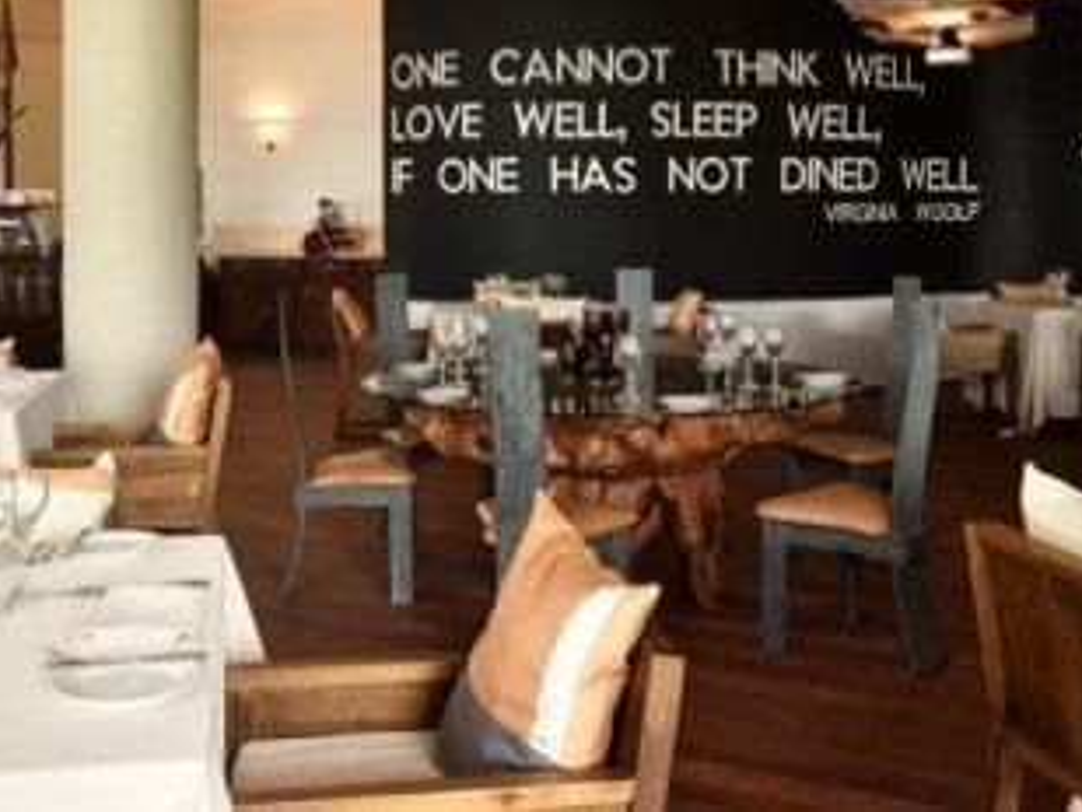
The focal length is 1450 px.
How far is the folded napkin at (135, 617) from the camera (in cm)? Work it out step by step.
Opposite edges: (60, 648), (205, 641)
Physical span ~ 24.2 cm
Span in pixels = sqrt((205 - 60)**2 + (648 - 641)**2) = 145 px
Distance = focal length * physical span / span in pixels = 1450 * 24.2 / 145 = 242.0 cm
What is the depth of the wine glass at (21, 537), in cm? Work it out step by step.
Opposite edges: (38, 471), (16, 600)
Physical span ~ 24.0 cm
Span in pixels = sqrt((38 - 16)**2 + (600 - 471)**2) = 131 px
Distance = focal length * physical span / span in pixels = 1450 * 24.0 / 131 = 265.6 cm
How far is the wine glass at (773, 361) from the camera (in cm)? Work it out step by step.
Opposite edges: (773, 327), (773, 394)
Physical span ~ 26.0 cm
Span in pixels = 394 - 327 = 67 px
Distance = focal length * physical span / span in pixels = 1450 * 26.0 / 67 = 562.7 cm
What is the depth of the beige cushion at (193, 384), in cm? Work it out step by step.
Opposite edges: (209, 336), (176, 446)
Physical span ~ 38.0 cm
Span in pixels = sqrt((209 - 176)**2 + (446 - 336)**2) = 115 px
Distance = focal length * physical span / span in pixels = 1450 * 38.0 / 115 = 479.1 cm
